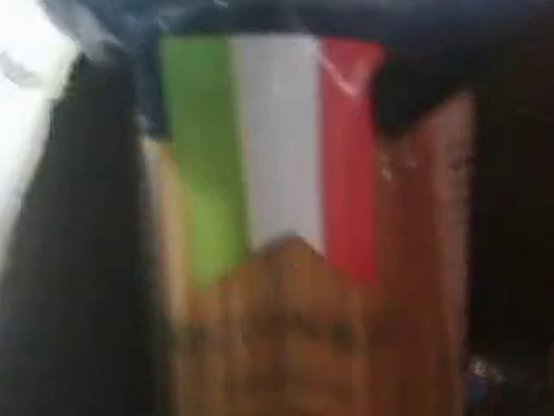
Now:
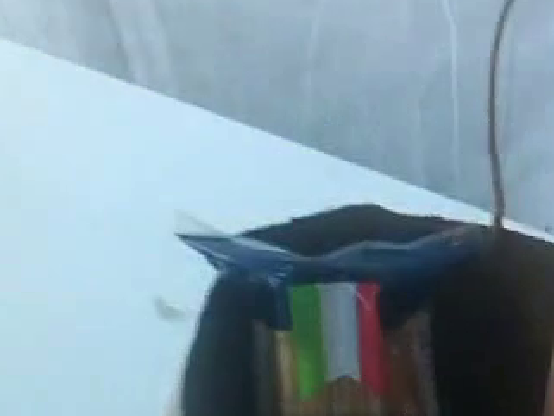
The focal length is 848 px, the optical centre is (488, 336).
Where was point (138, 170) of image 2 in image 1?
out of view
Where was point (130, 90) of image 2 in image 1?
out of view
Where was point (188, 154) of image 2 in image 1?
out of view
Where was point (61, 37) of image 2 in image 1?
out of view
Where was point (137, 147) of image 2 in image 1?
out of view
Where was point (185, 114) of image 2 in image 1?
out of view
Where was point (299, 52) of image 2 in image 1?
out of view
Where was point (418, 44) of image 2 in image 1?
out of view
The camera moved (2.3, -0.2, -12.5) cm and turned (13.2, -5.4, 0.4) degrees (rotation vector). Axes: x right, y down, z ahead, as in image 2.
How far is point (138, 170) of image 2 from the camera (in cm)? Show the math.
In image 1: out of view, so can't triangulate
Depth: about 73.8 cm
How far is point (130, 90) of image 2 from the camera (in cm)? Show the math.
In image 1: out of view, so can't triangulate
Depth: about 81.7 cm
